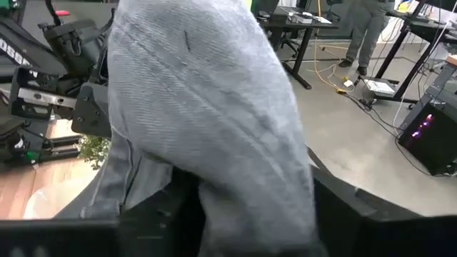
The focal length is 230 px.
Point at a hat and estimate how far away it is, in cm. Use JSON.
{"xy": [213, 107], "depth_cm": 7.2}
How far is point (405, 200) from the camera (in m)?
1.811
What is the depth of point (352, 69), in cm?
366.1
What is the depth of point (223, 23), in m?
0.074
